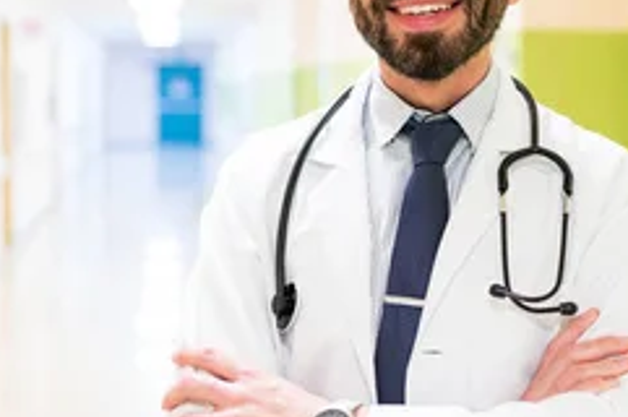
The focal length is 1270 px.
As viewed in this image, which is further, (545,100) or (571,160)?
(545,100)

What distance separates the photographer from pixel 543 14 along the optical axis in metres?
4.47

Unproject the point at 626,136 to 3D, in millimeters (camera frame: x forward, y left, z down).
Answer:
(4557, -1137, -259)

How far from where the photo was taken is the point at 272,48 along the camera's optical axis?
46.9 ft

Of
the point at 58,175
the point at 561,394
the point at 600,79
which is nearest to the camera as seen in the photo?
the point at 561,394

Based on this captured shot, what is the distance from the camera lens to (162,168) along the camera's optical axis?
24.7 metres

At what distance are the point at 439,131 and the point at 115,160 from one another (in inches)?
1074

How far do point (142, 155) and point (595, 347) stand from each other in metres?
29.9

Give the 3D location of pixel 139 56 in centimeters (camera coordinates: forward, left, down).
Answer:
(3448, 465, -409)

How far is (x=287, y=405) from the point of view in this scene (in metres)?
1.41

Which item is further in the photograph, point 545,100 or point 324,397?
point 545,100

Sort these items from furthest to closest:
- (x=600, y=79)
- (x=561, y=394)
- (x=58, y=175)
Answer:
(x=58, y=175)
(x=600, y=79)
(x=561, y=394)

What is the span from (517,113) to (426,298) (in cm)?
27

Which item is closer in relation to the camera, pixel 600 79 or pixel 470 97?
pixel 470 97

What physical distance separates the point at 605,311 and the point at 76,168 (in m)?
23.1

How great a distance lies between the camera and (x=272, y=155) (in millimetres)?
1582

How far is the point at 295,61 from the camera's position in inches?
466

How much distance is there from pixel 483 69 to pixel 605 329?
34 centimetres

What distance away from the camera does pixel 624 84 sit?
449 centimetres

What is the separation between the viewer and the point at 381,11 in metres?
1.42

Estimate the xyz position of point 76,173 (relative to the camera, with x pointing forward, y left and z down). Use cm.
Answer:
(2344, 425, -65)

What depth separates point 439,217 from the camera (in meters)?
1.48

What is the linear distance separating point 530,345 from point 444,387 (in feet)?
0.38
